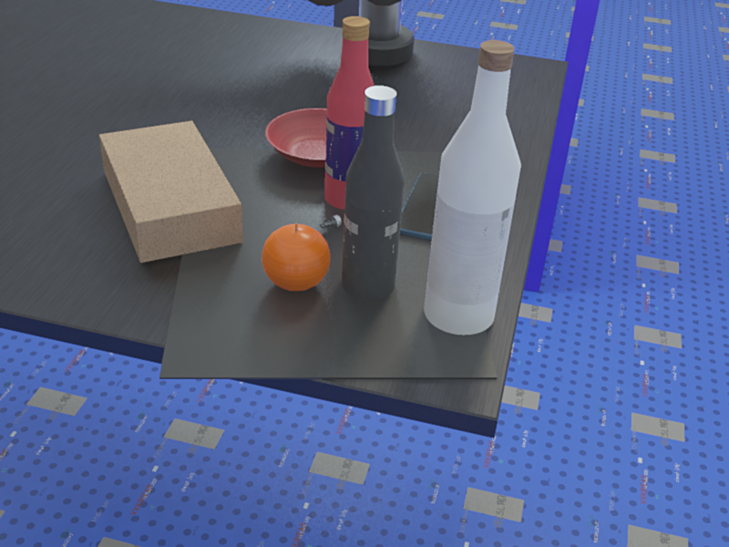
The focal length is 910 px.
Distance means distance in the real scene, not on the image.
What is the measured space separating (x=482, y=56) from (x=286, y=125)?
50.6 centimetres

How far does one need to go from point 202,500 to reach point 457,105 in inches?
35.31

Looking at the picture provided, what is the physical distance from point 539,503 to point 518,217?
2.719 ft

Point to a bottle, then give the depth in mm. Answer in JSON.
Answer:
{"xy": [373, 203], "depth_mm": 913}

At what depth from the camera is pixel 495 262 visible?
90.2 centimetres

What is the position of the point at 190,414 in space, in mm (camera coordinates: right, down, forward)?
(-366, 297, 1913)

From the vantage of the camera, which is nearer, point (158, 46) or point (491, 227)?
point (491, 227)

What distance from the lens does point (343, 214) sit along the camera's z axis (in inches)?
44.11

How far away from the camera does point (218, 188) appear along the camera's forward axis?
105.3 cm

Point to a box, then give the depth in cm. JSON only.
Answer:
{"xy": [170, 190], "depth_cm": 104.3}

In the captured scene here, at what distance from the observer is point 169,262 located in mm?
1028

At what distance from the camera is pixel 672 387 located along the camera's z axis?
80.81 inches

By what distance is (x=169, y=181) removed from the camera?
3.473ft

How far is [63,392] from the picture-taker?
6.385ft

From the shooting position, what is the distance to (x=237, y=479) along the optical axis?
1779 millimetres

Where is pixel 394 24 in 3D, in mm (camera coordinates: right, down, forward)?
(48, -405, 1472)

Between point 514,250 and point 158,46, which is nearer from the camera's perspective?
point 514,250

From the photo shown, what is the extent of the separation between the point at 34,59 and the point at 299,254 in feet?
2.437

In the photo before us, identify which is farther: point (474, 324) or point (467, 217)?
point (474, 324)
